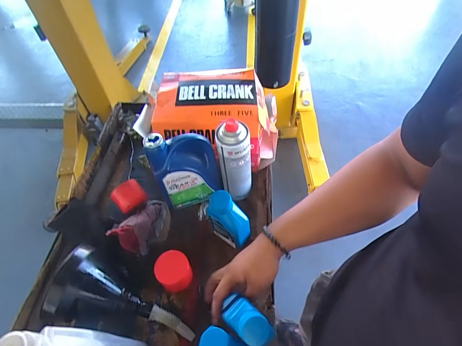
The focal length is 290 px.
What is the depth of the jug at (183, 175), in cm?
59.1
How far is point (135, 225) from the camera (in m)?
0.565
